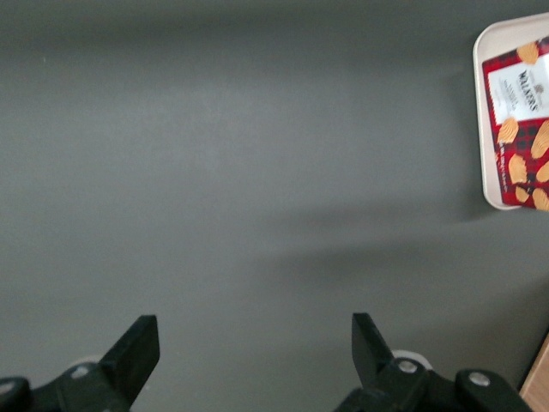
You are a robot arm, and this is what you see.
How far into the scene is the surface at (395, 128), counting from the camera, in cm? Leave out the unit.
49.2
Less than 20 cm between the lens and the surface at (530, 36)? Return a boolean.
false
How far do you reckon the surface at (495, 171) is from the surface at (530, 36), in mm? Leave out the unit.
191
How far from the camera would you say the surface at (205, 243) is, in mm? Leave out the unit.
520
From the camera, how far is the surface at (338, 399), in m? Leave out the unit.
0.572
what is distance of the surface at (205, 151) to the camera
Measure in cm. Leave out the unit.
49.5
